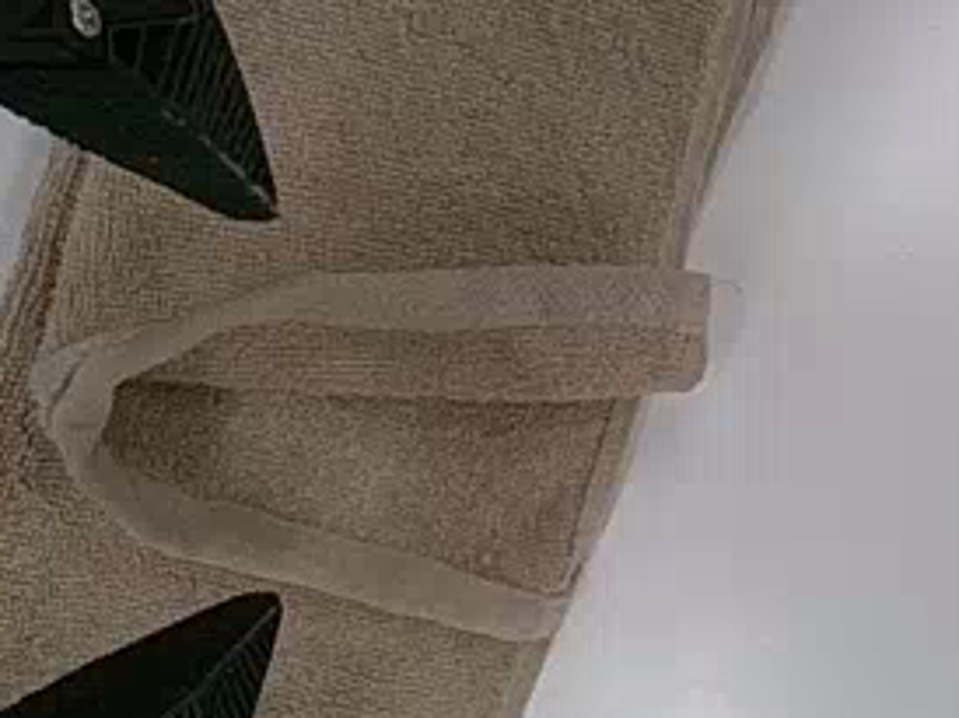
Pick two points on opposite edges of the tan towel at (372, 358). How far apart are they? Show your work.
Physical size ≈ 17.3 cm
Opposite edges: (28, 236), (625, 448)
Apparent size = sqrt((625 - 28)^2 + (448 - 236)^2) = 634 px
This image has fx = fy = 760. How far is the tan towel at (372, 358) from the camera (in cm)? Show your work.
Depth = focal length * physical size / apparent size = 760 * 17.3 / 634 = 20.7 cm
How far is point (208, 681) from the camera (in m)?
0.14
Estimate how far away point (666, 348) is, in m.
0.21
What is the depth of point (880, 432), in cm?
28.1
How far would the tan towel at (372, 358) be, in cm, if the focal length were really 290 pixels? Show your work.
Depth = focal length * physical size / apparent size = 290 * 17.3 / 634 = 7.9 cm
